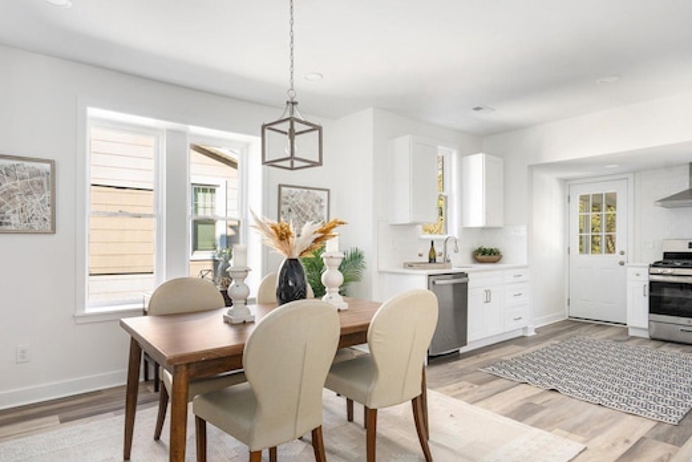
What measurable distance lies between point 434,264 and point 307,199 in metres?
1.57

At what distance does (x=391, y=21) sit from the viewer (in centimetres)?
281

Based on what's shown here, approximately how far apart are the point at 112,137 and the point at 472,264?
435 centimetres

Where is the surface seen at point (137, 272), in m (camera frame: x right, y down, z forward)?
(-1.87, 0.38, 3.74)

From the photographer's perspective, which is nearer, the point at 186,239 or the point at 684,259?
the point at 186,239

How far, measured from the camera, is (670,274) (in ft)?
16.3

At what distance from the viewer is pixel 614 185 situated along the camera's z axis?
606 cm

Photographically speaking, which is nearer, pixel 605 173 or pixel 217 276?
pixel 217 276

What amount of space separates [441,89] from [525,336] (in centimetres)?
317

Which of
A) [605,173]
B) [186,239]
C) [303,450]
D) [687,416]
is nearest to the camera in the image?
[303,450]

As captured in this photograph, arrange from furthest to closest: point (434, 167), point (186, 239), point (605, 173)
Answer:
point (605, 173)
point (434, 167)
point (186, 239)

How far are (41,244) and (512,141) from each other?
5.25 meters

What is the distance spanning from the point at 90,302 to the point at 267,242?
219cm

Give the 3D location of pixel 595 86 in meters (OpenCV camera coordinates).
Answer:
(2.29, -1.31, 4.04)

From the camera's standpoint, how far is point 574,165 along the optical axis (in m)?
5.40

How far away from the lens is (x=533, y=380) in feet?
11.7

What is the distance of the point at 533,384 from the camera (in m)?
3.48

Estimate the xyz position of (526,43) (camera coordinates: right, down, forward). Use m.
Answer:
(1.29, -1.34, 3.15)

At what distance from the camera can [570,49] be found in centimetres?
328

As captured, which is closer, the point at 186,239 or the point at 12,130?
the point at 12,130

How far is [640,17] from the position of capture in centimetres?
283

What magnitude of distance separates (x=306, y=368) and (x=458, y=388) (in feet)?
7.01

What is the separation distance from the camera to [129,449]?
221 centimetres
